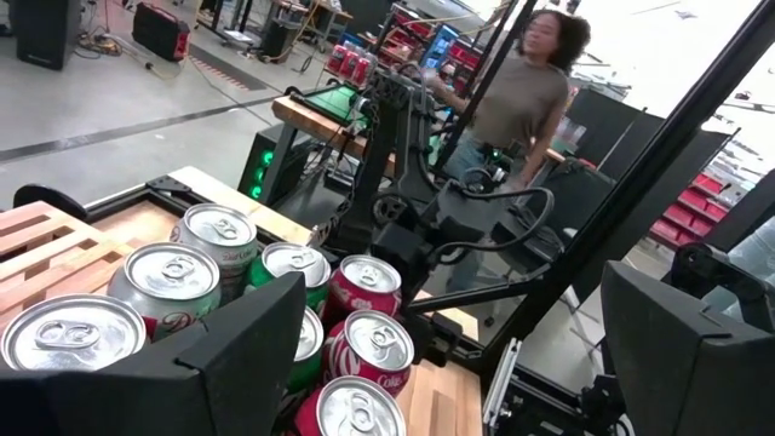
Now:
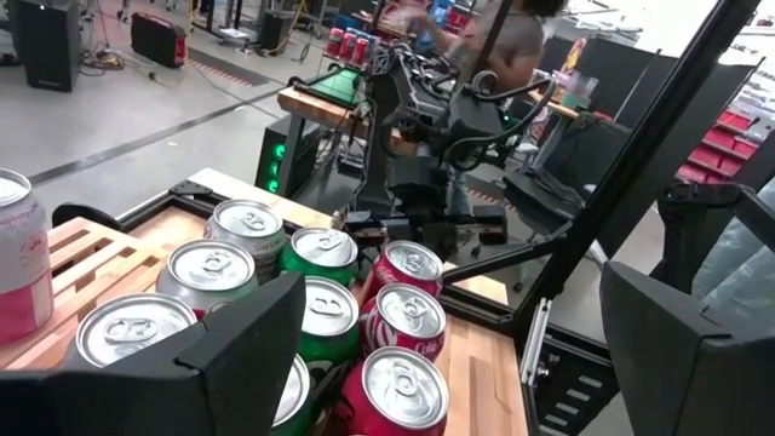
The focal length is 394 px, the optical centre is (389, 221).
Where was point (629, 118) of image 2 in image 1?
[611, 168]
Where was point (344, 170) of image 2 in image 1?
[330, 184]
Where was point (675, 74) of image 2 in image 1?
[660, 133]
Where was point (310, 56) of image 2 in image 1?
[311, 68]
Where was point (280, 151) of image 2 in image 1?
[268, 158]
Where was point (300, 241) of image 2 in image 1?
[272, 256]
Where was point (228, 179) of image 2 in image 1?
[210, 180]
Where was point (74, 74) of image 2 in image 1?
[67, 54]
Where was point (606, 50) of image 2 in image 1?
[596, 101]
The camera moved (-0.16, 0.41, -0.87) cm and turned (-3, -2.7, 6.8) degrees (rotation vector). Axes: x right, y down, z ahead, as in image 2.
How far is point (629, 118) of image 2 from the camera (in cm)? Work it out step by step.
Same point in image 1: (611, 168)
Lens distortion: small
Corrected for the turn = (611, 168) rotated by (3, 2.7, -6.8) degrees = (629, 117)
Disparity in y = 117 - 118 = -1 px, too small to triangulate
Estimated depth ≈ 334.0 cm
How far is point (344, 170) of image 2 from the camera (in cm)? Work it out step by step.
Same point in image 1: (330, 184)
Lens distortion: small
Corrected for the turn = (330, 184) rotated by (3, 2.7, -6.8) degrees = (343, 170)
Disparity in x = 343 - 344 = -1 px, too small to triangulate
Estimated depth ≈ 283.5 cm
